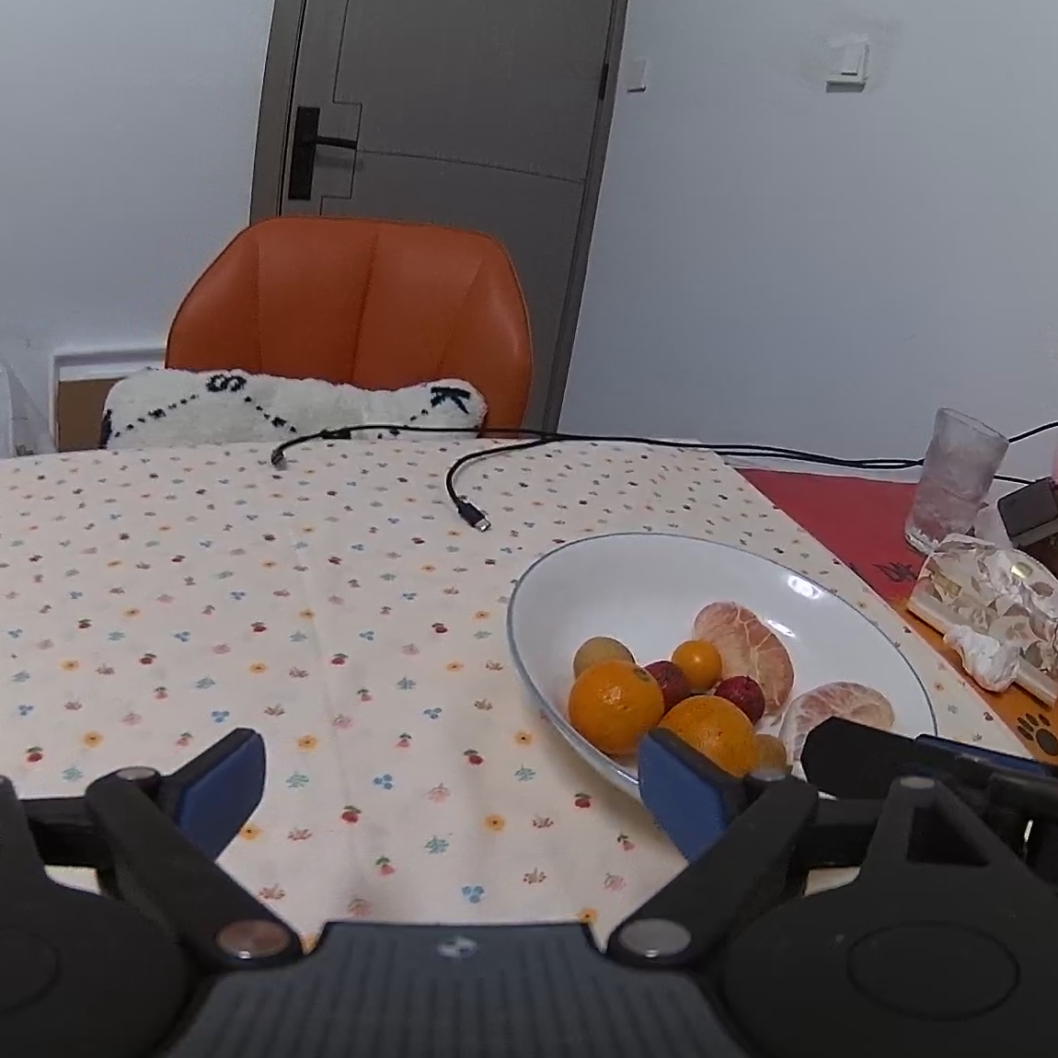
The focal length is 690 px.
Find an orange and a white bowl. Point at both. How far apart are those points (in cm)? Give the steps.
Orange: pixel (617, 702), depth ≈ 24.6 cm
White bowl: pixel (638, 590), depth ≈ 34.7 cm
Offset across the image ≈ 5.2 cm
Depth offset = 34.7 − 24.6 = 10.1 cm
Total distance = √(offset across the image² + depth offset²) = √(5.2² + 10.1²) = 11.4 cm
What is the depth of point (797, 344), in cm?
104.1
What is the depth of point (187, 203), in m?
1.330
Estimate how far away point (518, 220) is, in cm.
157.1
